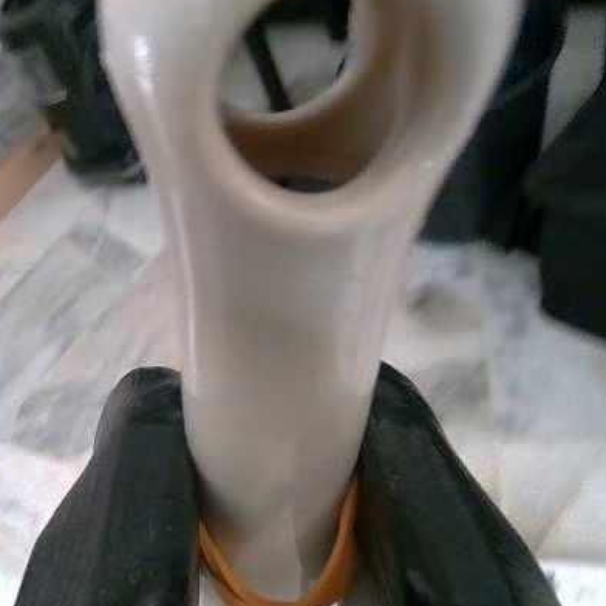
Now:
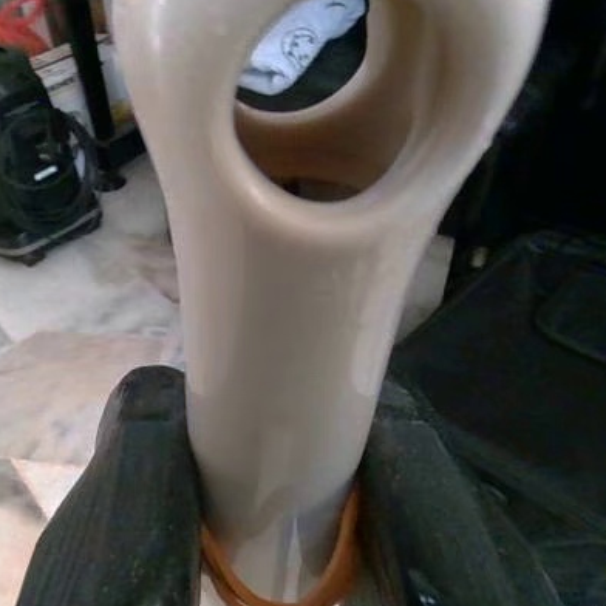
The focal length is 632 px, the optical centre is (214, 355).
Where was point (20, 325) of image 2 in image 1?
[151, 241]
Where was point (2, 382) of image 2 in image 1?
[148, 298]
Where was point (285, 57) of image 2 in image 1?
out of view
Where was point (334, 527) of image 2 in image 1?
on the gripper
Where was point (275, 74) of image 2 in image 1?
out of view
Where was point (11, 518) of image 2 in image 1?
hidden
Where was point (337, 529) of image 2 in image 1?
on the gripper
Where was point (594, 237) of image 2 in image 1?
out of view
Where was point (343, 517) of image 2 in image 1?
on the gripper
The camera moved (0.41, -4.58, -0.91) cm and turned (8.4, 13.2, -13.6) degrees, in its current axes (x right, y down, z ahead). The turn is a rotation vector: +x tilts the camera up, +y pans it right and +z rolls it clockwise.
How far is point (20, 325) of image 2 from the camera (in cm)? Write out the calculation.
In image 1: (151, 241)
Lens distortion: small
Corrected for the turn = (151, 241) rotated by (-8.4, -13.2, 13.6) degrees = (20, 302)
Disparity in y = 302 - 325 = -23 px
Pixels from centre = 302 - 355 = -53 px
Depth = (focal length * move down - pixels from centre * move ahead) / disparity = (632 * (-4.58) - (-53) * (-0.91)) / (-23) = (-2894.56 - 48.23) / (-23) = -2942.79 / (-23) = 127.9 cm
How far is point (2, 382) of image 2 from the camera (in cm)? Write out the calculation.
In image 1: (148, 298)
Lens distortion: small
Corrected for the turn = (148, 298) rotated by (-8.4, -13.2, 13.6) degrees = (1, 357)
Disparity in y = 357 - 382 = -25 px
Pixels from centre = 357 - 355 = 2 px
Depth = (focal length * move down - pixels from centre * move ahead) / disparity = (632 * (-4.58) - 2 * (-0.91)) / (-25) = (-2894.56 - (-1.82)) / (-25) = -2892.74 / (-25) = 115.7 cm
